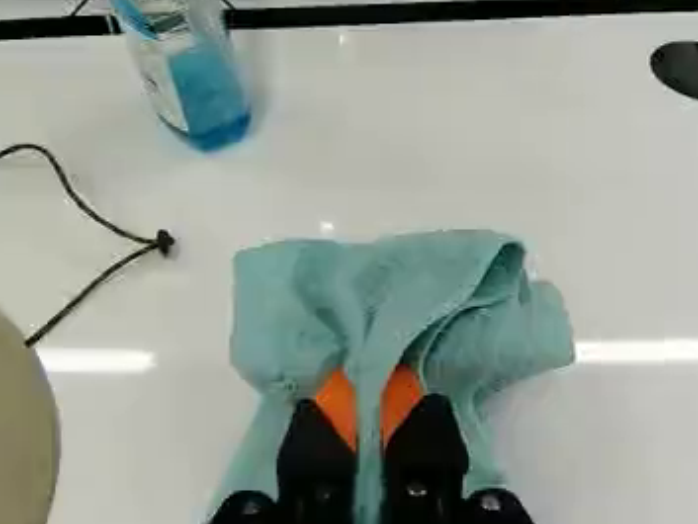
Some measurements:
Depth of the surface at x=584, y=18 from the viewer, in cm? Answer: 48.9 centimeters.
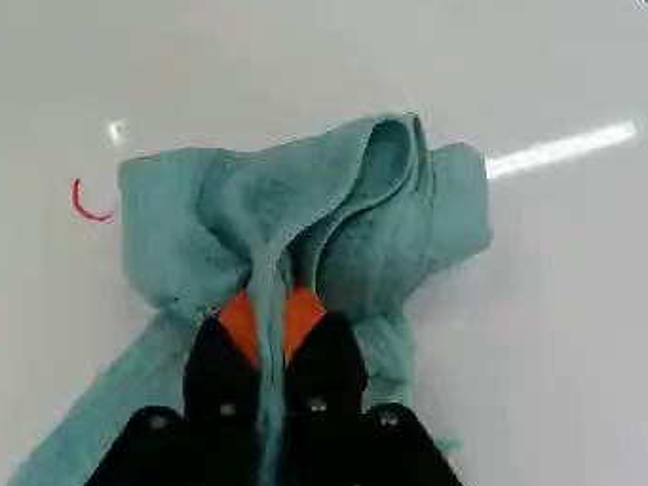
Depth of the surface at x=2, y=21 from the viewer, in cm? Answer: 27.4 centimeters.
